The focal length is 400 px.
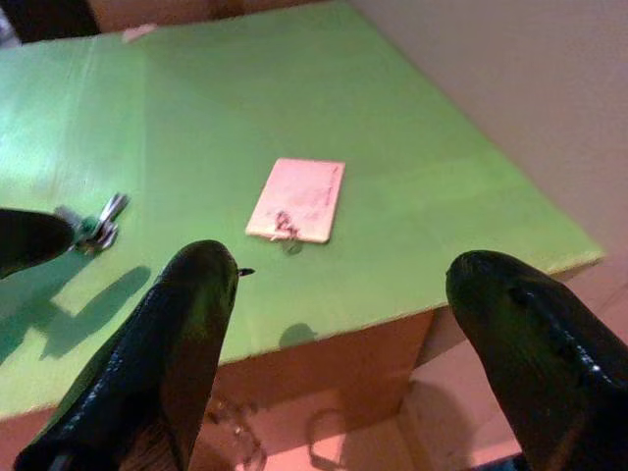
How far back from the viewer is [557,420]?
65 millimetres

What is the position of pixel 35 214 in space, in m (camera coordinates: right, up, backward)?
(-0.113, 0.008, -0.161)

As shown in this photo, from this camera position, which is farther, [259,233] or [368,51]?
[368,51]

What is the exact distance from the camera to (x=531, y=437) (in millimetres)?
71

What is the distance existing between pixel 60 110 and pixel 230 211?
24.8 cm

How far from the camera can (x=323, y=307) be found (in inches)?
8.63

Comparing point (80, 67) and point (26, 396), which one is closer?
point (26, 396)

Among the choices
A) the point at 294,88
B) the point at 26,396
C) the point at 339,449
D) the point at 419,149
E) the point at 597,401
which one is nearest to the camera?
the point at 597,401

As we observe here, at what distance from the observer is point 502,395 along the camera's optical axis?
0.080 m

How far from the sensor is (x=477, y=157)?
0.300 metres

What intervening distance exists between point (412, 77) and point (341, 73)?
0.072 meters

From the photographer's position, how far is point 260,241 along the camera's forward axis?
0.830ft

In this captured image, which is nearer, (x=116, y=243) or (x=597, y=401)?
(x=597, y=401)

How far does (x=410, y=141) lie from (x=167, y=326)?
0.288m

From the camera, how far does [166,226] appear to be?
26.6 cm

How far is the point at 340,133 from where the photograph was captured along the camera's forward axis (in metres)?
0.331

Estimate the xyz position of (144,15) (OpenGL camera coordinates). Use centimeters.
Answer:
(-23.1, 29.8, -53.7)

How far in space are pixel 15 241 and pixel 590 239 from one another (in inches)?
11.75

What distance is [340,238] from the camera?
251 mm

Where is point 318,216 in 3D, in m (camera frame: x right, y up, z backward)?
(0.003, 0.011, -0.262)

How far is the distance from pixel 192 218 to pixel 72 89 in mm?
269

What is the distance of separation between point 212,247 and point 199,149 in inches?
9.90

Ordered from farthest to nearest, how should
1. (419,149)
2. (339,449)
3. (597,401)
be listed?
(339,449) > (419,149) > (597,401)
